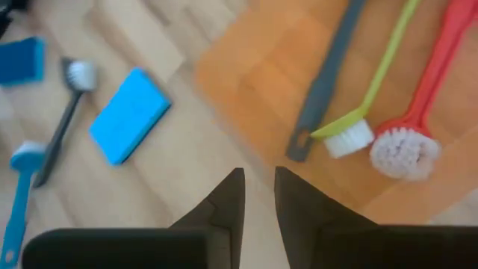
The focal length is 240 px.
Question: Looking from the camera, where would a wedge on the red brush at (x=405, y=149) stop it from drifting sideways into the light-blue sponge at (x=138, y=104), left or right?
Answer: left

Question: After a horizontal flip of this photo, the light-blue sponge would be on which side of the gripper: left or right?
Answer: right

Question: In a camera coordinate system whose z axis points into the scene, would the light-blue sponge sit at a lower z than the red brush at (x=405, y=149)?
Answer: no

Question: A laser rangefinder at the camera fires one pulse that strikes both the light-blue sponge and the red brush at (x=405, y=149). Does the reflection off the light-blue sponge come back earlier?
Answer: no

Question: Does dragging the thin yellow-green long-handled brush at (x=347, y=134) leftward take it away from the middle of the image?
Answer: no

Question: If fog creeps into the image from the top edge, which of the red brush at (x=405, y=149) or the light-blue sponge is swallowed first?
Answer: the light-blue sponge

